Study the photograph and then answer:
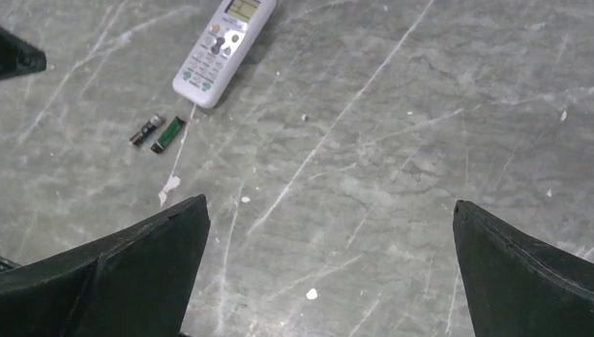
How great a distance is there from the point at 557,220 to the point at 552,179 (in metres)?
0.03

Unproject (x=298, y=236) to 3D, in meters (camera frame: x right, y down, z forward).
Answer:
(0.002, 0.061, 0.383)

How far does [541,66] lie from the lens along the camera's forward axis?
339 millimetres

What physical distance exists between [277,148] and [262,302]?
140 mm

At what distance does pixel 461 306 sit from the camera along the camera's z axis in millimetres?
332

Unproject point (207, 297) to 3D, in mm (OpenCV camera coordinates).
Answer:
(-81, 119, 402)

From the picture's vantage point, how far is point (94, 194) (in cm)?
45.8

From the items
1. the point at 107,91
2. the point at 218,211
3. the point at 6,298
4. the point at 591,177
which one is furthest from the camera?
the point at 107,91

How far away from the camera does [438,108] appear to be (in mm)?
361

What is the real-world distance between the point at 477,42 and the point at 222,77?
240mm

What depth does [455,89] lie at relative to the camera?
1.179 ft

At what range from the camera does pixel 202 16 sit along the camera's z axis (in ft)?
1.48

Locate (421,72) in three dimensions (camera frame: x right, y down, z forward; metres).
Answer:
(0.114, -0.088, 0.371)

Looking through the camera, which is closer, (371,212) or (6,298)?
(6,298)

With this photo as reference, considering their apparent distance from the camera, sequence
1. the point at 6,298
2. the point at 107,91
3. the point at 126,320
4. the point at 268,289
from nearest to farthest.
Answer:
the point at 6,298 < the point at 126,320 < the point at 268,289 < the point at 107,91

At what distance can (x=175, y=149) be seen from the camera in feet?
1.43

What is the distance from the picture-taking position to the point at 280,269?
38.4 centimetres

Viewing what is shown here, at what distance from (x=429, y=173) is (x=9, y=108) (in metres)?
0.47

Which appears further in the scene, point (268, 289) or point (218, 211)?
point (218, 211)

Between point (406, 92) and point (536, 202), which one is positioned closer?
point (536, 202)

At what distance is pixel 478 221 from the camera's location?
0.12 m

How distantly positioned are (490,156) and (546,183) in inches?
1.92

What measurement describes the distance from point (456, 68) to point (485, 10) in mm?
62
